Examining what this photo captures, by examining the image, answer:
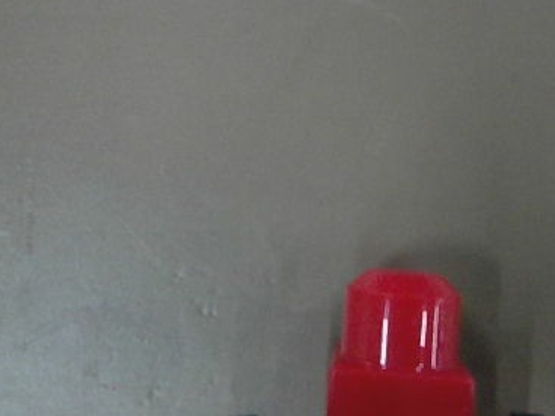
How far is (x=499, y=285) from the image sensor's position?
0.174 metres

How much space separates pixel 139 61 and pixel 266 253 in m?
0.060

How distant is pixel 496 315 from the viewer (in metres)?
0.174

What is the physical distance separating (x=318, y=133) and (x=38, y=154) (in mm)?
74

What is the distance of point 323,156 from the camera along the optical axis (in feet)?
0.588

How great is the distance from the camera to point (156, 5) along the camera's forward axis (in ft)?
0.606

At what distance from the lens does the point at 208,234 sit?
18.4 cm

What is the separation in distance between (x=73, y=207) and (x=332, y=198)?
6.8 centimetres

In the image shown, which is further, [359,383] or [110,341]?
[110,341]

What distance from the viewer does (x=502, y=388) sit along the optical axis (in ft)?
0.571

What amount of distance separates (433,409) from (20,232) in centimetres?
11.6

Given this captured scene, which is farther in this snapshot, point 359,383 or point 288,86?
point 288,86

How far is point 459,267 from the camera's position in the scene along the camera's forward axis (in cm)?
17.5

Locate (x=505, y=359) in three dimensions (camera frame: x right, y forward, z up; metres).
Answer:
(0.058, 0.174, -0.038)

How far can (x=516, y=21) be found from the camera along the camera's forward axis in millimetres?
172

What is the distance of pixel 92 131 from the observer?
0.187 m

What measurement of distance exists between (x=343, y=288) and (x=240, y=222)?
0.031 meters

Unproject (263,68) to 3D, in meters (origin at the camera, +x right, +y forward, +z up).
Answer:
(-0.004, 0.181, 0.036)

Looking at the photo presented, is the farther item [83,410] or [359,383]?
[83,410]

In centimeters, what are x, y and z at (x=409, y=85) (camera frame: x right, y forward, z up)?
(3.4, 17.6, 3.1)

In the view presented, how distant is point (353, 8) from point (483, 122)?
0.044 m
